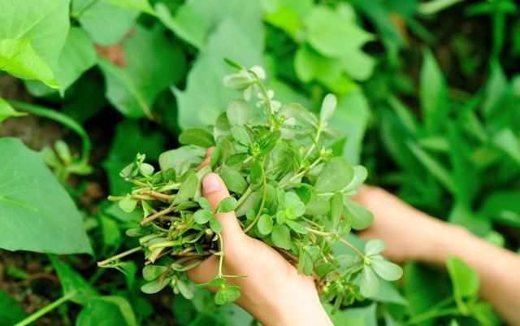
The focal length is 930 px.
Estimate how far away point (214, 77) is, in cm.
93.5
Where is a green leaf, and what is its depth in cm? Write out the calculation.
Pixel: (213, 64)
Opposite edges: (185, 128), (252, 2)
Apparent span = √((252 - 185)² + (128 - 2)²) = 143 px
Physical span ≈ 14.4 cm
Depth = focal length · physical span / apparent span = 930 · 14.4 / 143 = 93.7 cm
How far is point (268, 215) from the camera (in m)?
0.712
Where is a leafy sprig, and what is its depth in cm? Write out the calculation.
Pixel: (260, 198)
Opposite edges: (111, 196), (370, 213)
Apparent span = √((370 - 111)² + (213 - 196)²) = 260 px
Physical span ≈ 20.2 cm
Depth = focal length · physical span / apparent span = 930 · 20.2 / 260 = 72.3 cm
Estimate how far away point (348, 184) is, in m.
0.749
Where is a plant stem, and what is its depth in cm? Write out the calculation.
Pixel: (59, 119)
Opposite edges: (8, 101), (91, 144)
Apparent span = √((91 - 8)² + (144 - 101)²) = 93 px
Physical span ≈ 8.9 cm
Depth = focal length · physical span / apparent span = 930 · 8.9 / 93 = 89.0 cm
